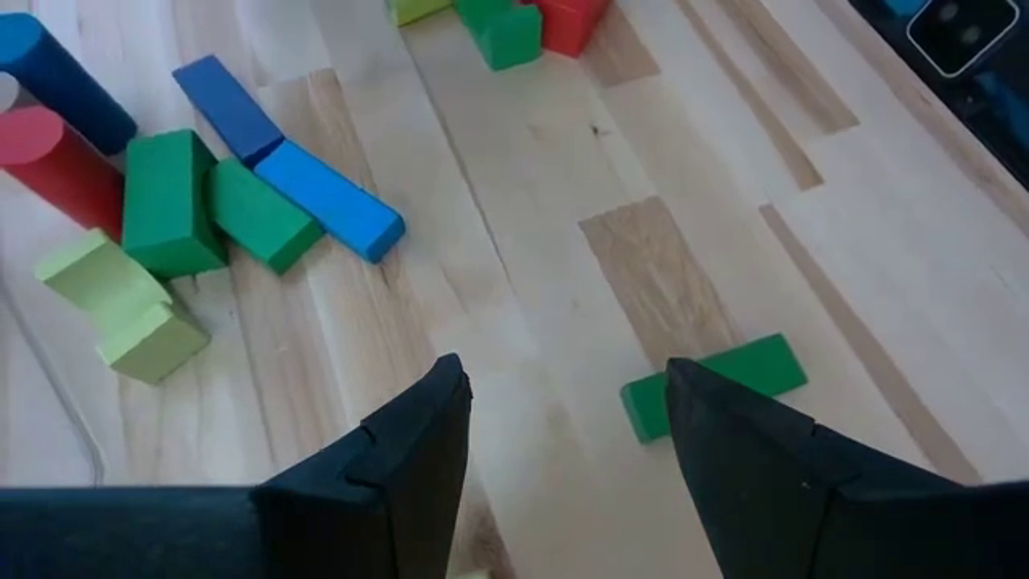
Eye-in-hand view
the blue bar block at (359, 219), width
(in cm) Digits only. 2.4
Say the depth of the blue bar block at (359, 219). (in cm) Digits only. 24.2
